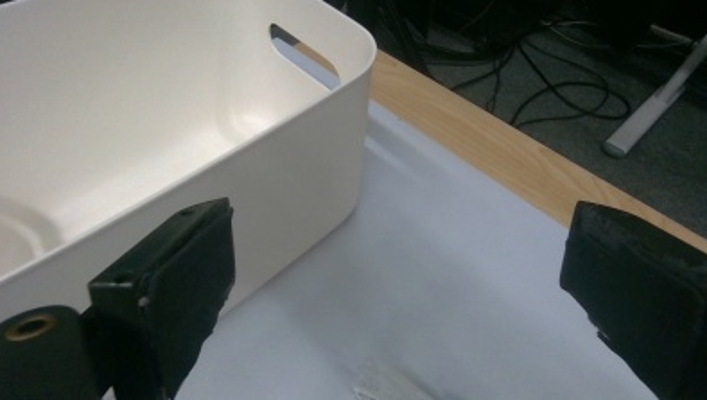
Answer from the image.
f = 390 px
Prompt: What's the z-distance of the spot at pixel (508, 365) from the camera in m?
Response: 0.256 metres.

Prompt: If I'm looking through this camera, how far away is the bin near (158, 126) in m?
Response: 0.333 metres.

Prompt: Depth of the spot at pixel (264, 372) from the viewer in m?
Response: 0.250 metres.

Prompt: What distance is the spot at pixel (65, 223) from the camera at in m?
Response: 0.307 metres.

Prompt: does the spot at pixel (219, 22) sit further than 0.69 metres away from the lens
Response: No.

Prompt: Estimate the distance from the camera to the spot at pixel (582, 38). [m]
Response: 1.615 metres.

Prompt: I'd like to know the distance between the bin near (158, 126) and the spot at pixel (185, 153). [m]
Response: 0.031 metres.

